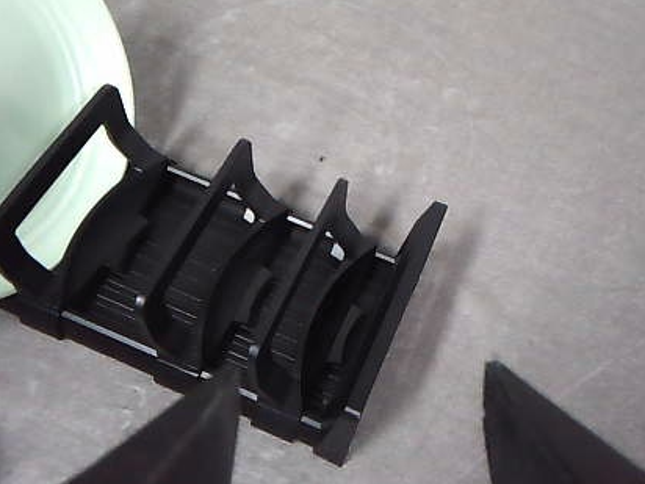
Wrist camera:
Report the depth value at pixel 378,260.
Answer:
39.6 centimetres.
How far is pixel 622,55 located from pixel 132,66?
Answer:
35.5 centimetres.
In this picture, how far from the camera is pixel 622,55?
Answer:
51.8 centimetres.
What's the distance to pixel 324,372 from the camera position?
Answer:
36.7 centimetres.
Distance of pixel 371,18 from the lens?
Answer:
51.8 centimetres.
Distance between pixel 345,115 and pixel 493,169 please
Answer:
10.5 centimetres.
